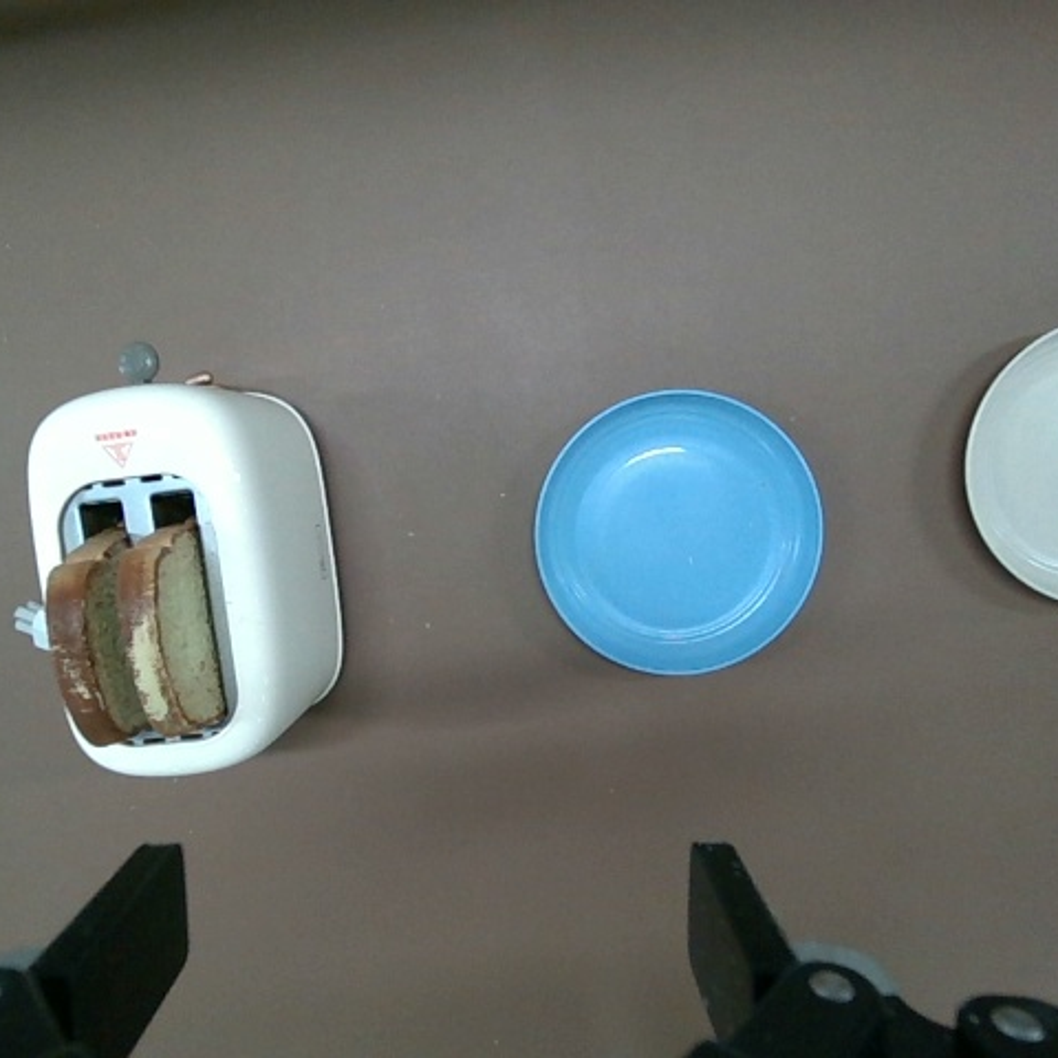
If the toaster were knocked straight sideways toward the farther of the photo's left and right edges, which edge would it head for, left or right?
right
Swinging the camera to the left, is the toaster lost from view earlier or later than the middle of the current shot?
later
